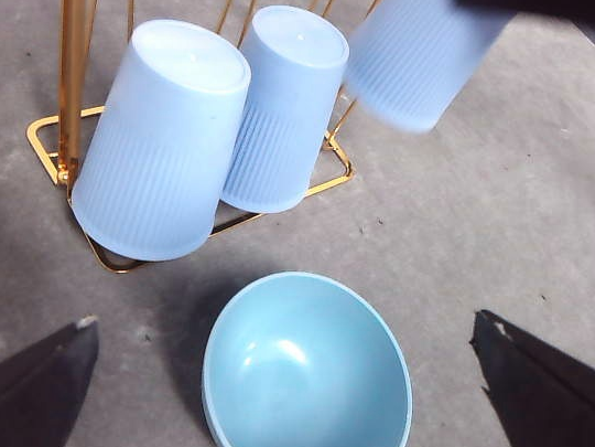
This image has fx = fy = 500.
(1) Compute the lateral displacement of the bowl seen at (306, 379) from the center of the fingertips. Measure in m.
Solution: right 0.011
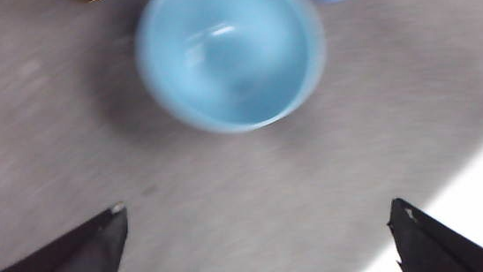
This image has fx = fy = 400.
(2) Compute the lateral displacement of the bowl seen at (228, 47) from the center of the fingertips. Measure in m.
Solution: left 0.026
